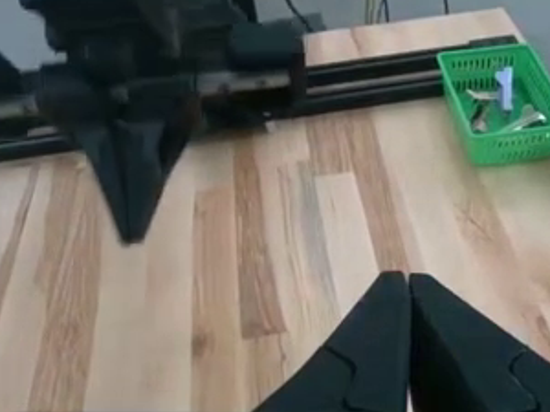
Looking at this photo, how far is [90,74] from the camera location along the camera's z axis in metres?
0.301

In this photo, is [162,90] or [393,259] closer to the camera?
[162,90]

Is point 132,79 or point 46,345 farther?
point 46,345

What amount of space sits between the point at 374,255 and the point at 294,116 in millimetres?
230

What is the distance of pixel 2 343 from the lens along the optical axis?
56.4cm

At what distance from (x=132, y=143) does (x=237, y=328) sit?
0.914 feet

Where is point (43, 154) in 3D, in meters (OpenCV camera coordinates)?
(-0.268, -0.061, 0.736)

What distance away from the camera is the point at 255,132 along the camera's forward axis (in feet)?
2.340

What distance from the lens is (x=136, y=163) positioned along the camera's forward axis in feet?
0.970

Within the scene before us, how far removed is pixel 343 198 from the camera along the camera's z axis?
2.045 feet

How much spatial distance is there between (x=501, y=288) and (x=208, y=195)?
318 mm

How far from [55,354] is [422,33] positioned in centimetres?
59.8

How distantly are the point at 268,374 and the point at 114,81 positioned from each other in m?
0.292

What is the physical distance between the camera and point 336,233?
1.942 feet

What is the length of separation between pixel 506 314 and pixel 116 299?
0.357 m

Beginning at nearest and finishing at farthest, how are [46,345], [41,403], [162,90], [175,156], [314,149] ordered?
[162,90]
[175,156]
[41,403]
[46,345]
[314,149]

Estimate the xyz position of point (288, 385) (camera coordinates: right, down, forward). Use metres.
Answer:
(0.002, 0.020, 0.066)

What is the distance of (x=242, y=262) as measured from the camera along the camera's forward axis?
584mm

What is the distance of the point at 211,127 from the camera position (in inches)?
28.64

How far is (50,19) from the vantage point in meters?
0.280

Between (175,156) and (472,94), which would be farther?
(472,94)

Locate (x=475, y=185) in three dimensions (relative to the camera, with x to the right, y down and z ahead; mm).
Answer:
(213, -21, 608)

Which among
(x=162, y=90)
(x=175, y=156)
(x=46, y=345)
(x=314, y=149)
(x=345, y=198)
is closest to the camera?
(x=162, y=90)
